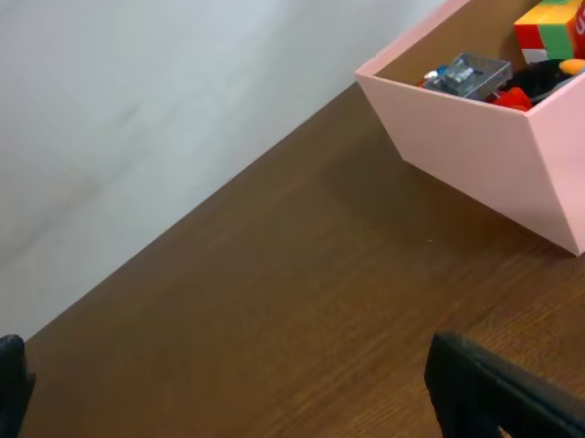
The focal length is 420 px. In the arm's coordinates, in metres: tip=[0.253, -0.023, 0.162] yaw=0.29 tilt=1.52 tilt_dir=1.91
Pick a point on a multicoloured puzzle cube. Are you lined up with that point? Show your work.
Multicoloured puzzle cube: pixel (544, 27)
Going straight down, the gripper lands: below the picture
Error right in the picture ≈ 0.220 m
Error up in the picture ≈ 0.292 m
Picture right, in the arm's axes = (cos(yaw), sin(yaw)) = (cos(0.29), sin(0.29)) = (0.958, 0.286)
Picture up, in the arm's axes = (-sin(yaw), cos(yaw)) = (-0.286, 0.958)
Move = error right * picture right + error up * picture up = 0.220 * (0.958, 0.286) + 0.292 * (-0.286, 0.958) = (0.127, 0.343) m
New position = tip + move = (0.253, -0.023) + (0.127, 0.343) = (0.380, 0.320) m
Distance to move = sqrt(0.127^2 + 0.343^2) = 0.366 m
Lined up (within 0.02 m)? 0.366 >= 0.02, so no
